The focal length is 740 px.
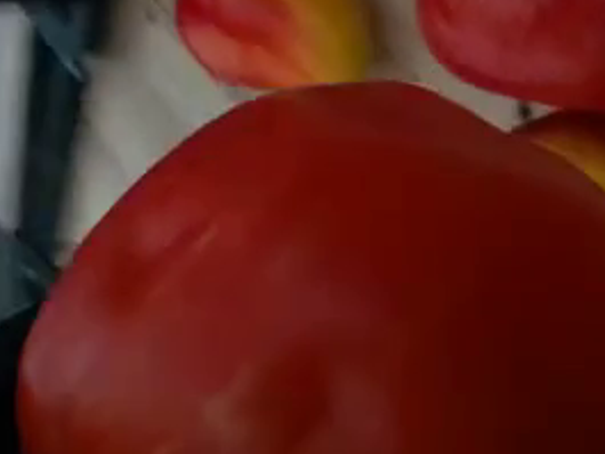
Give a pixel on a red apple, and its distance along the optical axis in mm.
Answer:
(375,352), 60 mm

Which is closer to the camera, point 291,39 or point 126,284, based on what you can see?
point 126,284

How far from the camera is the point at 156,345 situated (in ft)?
0.21

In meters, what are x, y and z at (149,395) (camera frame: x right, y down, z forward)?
(-0.013, 0.014, 0.063)

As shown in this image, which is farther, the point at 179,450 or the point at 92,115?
the point at 92,115

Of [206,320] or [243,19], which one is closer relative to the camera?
[206,320]

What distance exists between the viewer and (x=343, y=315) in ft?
0.20

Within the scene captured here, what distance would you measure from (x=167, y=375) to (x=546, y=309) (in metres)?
0.03

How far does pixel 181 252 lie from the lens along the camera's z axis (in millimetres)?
68

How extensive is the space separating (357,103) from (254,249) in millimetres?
22

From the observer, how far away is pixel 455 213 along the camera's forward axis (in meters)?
0.07

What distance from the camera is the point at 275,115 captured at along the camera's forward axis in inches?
3.02

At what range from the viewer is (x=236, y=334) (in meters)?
0.06

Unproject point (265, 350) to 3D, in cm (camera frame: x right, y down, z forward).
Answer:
(-0.3, 1.0, 6.1)

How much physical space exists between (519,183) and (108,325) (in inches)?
1.58

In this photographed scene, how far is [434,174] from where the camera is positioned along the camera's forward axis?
0.222 ft

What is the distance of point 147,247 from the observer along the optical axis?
7.0 cm
